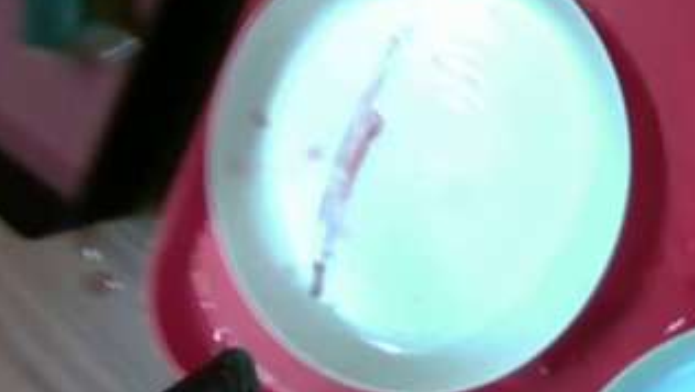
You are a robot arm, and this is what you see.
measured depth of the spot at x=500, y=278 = 28.3cm
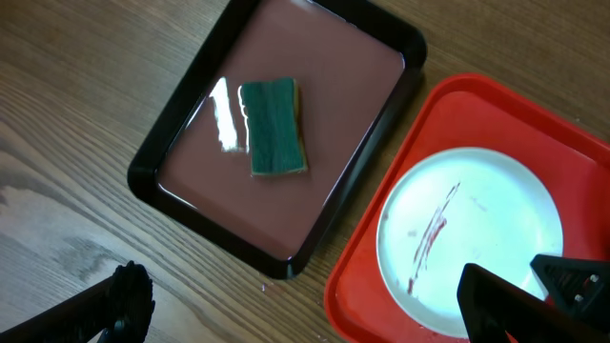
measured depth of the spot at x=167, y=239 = 32.0cm
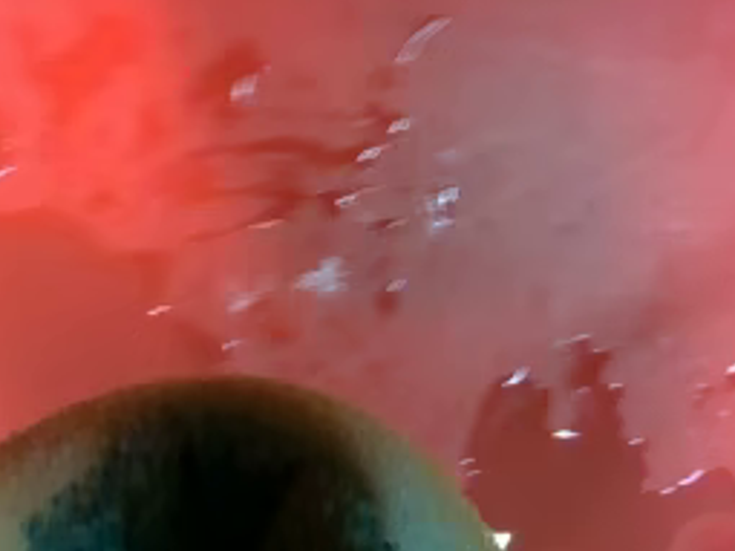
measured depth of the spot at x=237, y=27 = 15.8cm
